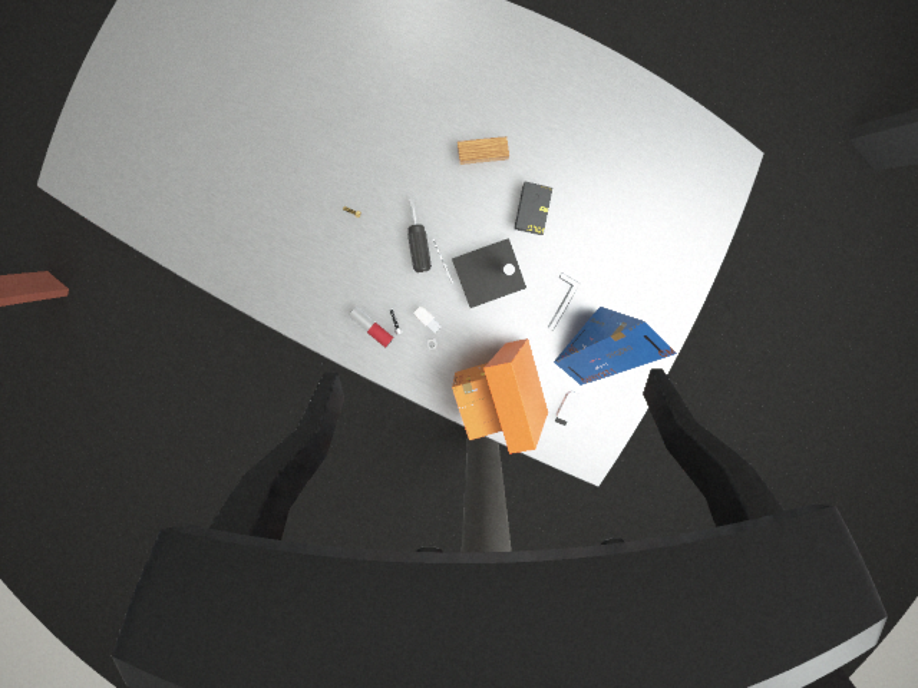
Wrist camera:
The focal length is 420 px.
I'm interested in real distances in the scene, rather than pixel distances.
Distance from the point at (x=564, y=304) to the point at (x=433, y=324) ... 17.2 cm
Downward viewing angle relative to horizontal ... 79 deg
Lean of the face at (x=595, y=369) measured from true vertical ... 33 deg
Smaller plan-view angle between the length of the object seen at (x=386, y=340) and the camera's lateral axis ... 40 deg
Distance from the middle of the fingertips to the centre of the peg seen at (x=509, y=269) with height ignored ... 4.8 cm
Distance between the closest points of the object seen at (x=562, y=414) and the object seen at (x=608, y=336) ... 1.0 cm
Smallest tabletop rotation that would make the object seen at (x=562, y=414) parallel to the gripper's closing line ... 67 deg
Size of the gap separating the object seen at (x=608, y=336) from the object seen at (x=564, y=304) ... 2.9 cm
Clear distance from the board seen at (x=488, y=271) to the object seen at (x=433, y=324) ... 4.4 cm
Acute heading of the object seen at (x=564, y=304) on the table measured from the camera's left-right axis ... 61 deg
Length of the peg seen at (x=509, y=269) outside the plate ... 6.0 cm
